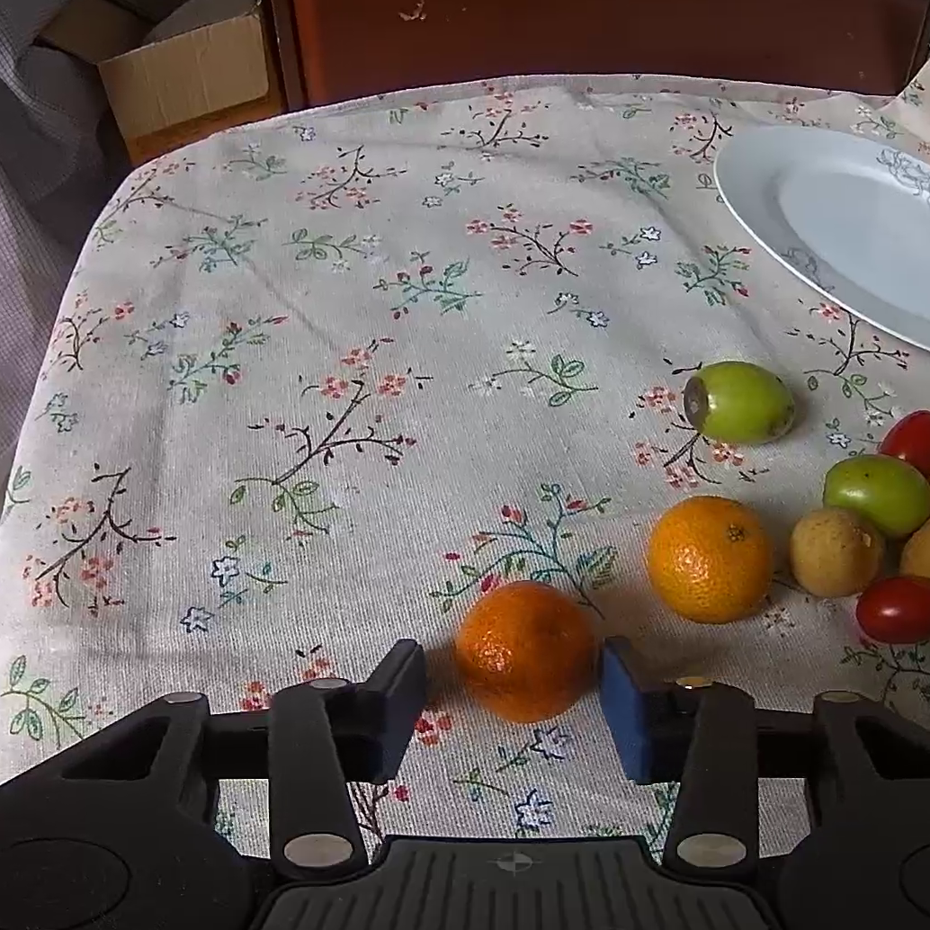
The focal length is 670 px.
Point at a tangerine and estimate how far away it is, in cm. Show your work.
Position in the image: (527, 641)
Opposite edges: (494, 588), (557, 714)
Size in the image = sqrt((557 - 494)^2 + (714 - 588)^2) = 141 px
Actual size ≈ 3.3 cm
Depth = focal length * actual size / size in the image = 670 * 3.3 / 141 = 15.7 cm
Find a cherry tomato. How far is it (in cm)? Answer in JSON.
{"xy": [902, 609], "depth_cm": 16.1}
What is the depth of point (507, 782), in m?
0.151
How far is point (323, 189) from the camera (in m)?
0.302
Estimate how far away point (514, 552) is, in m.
0.187
